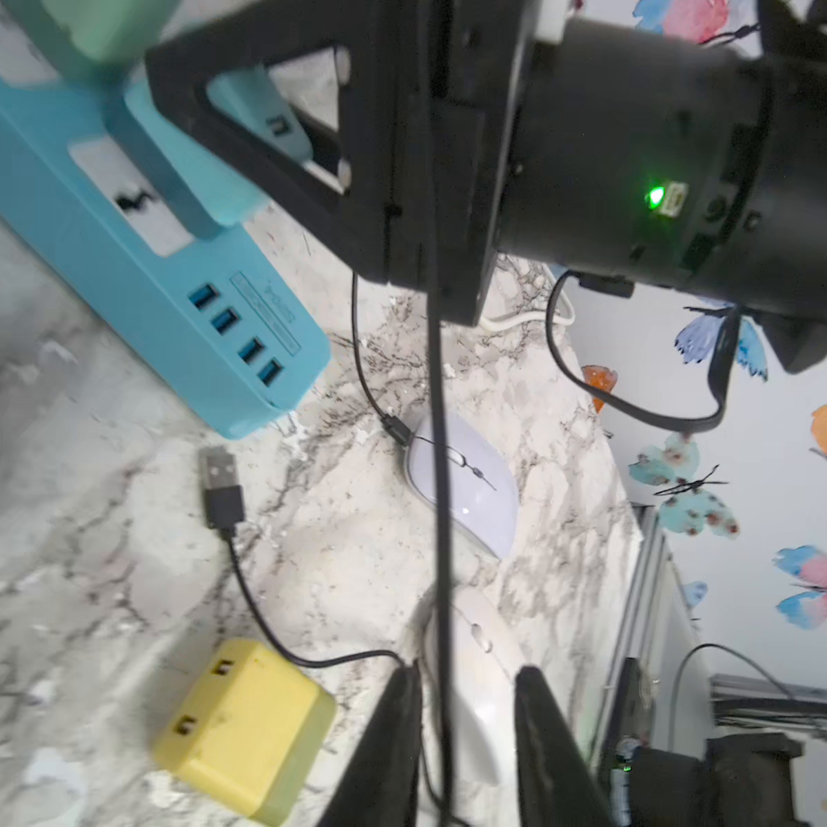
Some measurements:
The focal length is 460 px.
Q: In a pixel editor, which arrow, right or left, would you hold to drag a marker placed on the lavender wireless mouse at <464, 487> over to the loose USB plug at <220, 480>?
A: left
Q: Which direction, as seen by the camera, would carry the lavender wireless mouse at <464, 487> toward the loose USB plug at <220, 480> rather than away from it: right or left?
A: left
Q: If the photo is revealed on screen with an upward wipe, which of the yellow charger at <244, 721> or the lavender wireless mouse at <464, 487> shows up first?
A: the yellow charger
